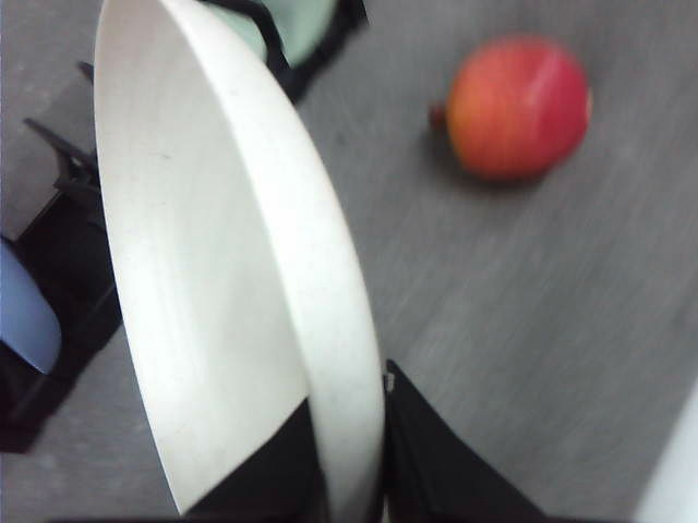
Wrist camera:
**Question:** I want the depth gap: how far behind pixel <340, 360> is pixel <485, 268>?
a: 225 mm b: 346 mm c: 531 mm d: 146 mm
**Answer:** a

**Question:** How far into the scene is pixel <119, 264>, counting from the camera?
a: 482 mm b: 232 mm c: 334 mm
**Answer:** b

**Question:** What's the distance from my viewpoint to pixel <669, 190>?
a: 295 mm b: 70 mm c: 182 mm d: 113 mm
**Answer:** a

